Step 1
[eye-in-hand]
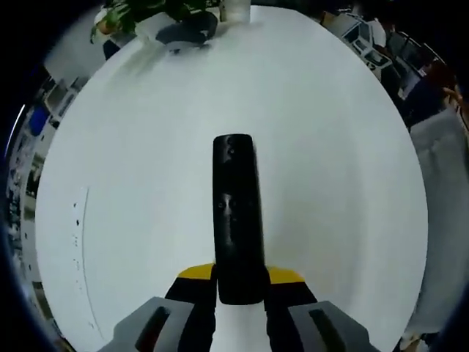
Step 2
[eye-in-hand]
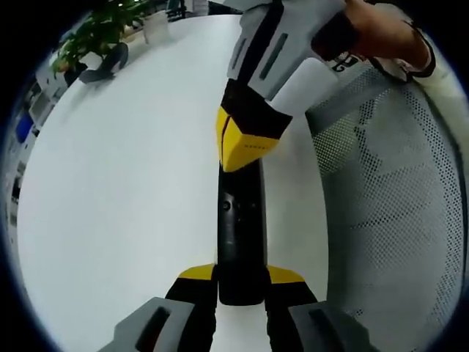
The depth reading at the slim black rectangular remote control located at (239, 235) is 11.5 cm.
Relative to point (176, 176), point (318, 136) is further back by 5.0 cm.
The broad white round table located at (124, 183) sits 14.2 cm from the camera.
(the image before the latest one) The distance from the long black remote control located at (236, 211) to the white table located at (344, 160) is 13.6 cm.
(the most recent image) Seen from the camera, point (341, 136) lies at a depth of 17.1 cm.
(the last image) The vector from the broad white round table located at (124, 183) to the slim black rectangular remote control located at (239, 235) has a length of 14.1 cm.
